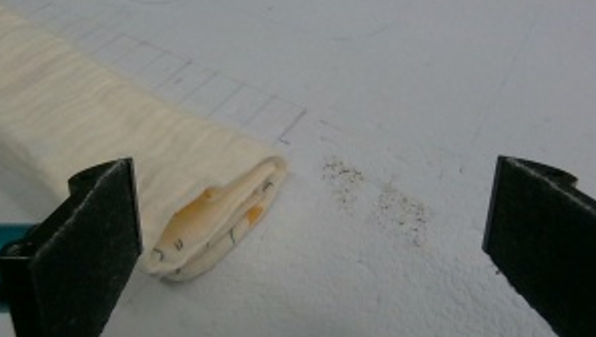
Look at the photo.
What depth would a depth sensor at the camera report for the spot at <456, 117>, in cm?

21.3 centimeters.

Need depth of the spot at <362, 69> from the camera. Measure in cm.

23.9 centimeters.

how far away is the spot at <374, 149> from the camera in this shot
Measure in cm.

20.0 centimeters.

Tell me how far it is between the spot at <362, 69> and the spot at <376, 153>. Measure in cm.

6.2 centimeters.

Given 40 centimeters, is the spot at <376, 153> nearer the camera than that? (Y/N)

Y.

